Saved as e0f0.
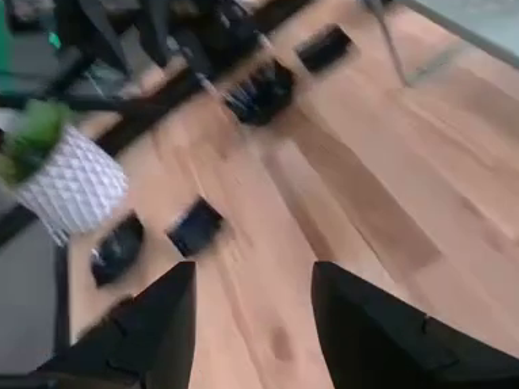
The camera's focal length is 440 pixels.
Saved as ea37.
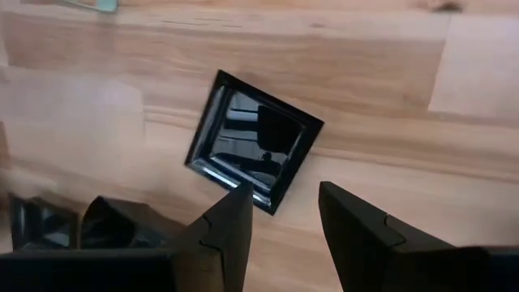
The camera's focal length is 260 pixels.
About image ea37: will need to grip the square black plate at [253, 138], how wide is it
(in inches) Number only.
2.6
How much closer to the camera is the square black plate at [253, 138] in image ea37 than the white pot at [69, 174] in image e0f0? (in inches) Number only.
16.9
